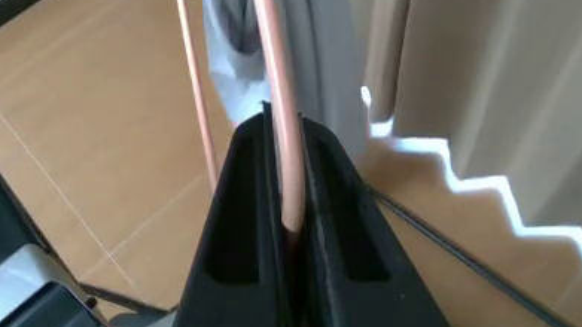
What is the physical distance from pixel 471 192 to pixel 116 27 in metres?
1.232

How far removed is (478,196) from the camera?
1.176m

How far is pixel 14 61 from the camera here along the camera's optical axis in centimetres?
160.7

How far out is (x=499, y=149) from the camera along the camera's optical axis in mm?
1118

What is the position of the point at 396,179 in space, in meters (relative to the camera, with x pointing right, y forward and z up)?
(0.257, 1.221, -0.038)

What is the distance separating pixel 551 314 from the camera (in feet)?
3.420

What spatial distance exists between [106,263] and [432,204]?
833mm

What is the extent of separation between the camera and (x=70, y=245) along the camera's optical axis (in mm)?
1269

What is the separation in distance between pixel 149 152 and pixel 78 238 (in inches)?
12.12

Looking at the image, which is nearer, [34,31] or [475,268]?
[475,268]

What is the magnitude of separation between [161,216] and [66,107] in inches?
21.01

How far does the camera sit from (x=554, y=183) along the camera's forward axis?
108.7cm

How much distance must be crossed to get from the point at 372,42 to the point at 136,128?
2.422 ft

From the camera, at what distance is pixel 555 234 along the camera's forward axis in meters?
1.125

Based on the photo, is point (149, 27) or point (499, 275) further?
point (149, 27)

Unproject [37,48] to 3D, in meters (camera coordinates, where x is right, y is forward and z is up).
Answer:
(-0.891, 1.622, 0.407)

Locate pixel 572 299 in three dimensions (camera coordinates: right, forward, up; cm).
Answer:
(58.0, 105.9, -28.2)

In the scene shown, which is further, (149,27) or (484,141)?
(149,27)

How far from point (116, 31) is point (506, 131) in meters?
1.241

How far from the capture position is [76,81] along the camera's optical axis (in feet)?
5.024

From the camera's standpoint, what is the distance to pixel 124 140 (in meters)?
1.404
